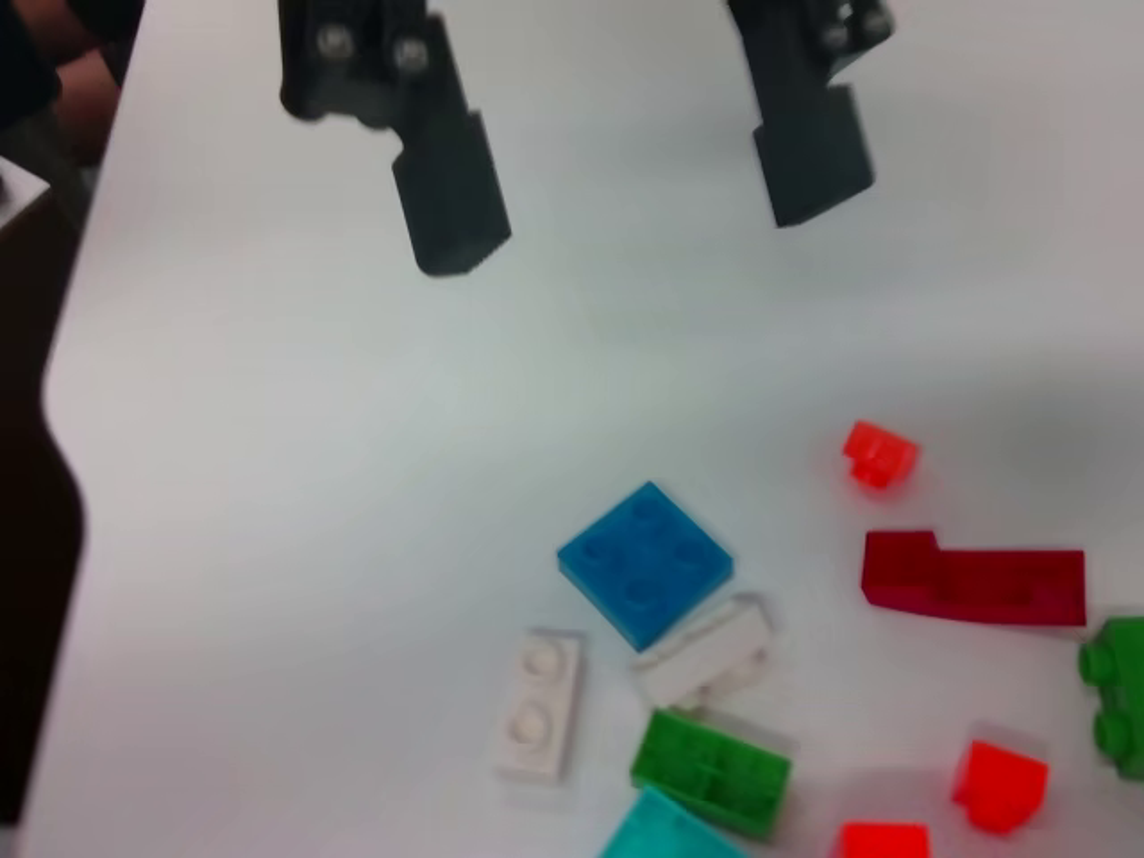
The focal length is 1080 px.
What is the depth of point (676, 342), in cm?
31.0
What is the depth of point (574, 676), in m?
0.250
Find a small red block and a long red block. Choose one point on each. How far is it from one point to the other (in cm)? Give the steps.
Small red block: pixel (1003, 785), depth ≈ 22.4 cm
Long red block: pixel (1007, 588), depth ≈ 25.1 cm
Offset in the image plane ≈ 3.8 cm
Depth offset = 25.1 - 22.4 = 2.7 cm
Distance = sqrt(offset in the image plane^2 + depth offset^2) = sqrt(3.8^2 + 2.7^2) = 4.7 cm
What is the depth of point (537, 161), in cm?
35.6
